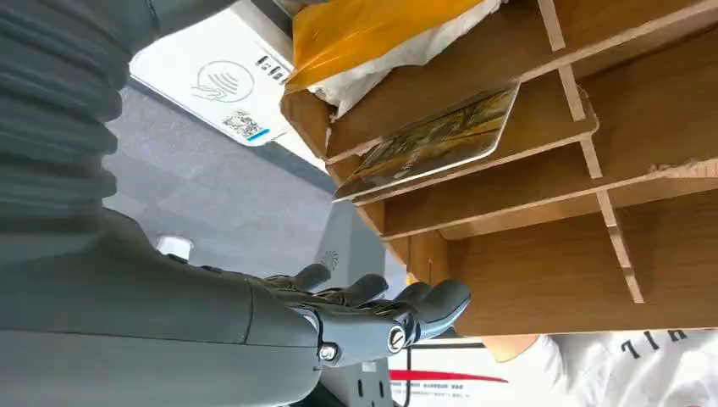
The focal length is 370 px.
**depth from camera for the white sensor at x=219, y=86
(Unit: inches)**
7.9 inches

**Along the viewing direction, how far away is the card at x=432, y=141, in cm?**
11.7 centimetres

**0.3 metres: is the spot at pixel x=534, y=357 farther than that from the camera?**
yep

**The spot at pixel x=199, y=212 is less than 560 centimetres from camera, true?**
yep

